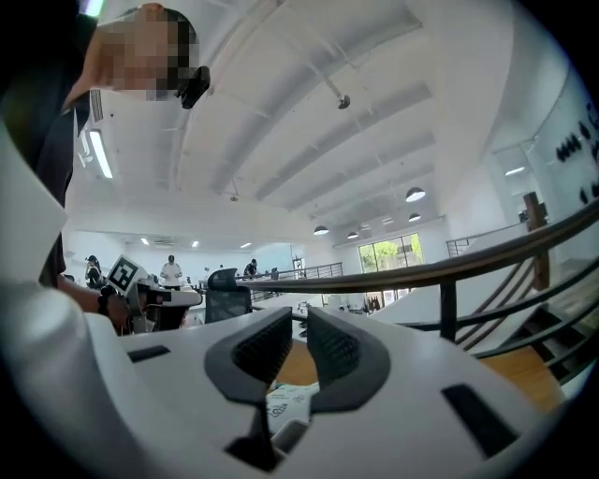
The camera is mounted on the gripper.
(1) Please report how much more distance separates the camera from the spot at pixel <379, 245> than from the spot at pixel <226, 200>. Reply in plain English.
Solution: 1.55 meters more distance.
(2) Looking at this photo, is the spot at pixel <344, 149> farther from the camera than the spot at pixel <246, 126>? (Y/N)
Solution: Y.
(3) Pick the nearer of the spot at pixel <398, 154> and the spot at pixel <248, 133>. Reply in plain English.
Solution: The spot at pixel <248, 133>, I think.
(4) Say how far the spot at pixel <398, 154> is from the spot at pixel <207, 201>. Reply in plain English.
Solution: It's about 5.64 meters.
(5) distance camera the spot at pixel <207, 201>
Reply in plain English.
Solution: About 3.70 meters from the camera.
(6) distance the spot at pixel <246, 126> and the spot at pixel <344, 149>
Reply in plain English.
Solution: My estimate is 2.36 meters.
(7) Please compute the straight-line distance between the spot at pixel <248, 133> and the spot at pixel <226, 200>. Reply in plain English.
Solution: Estimated: 2.36 meters.
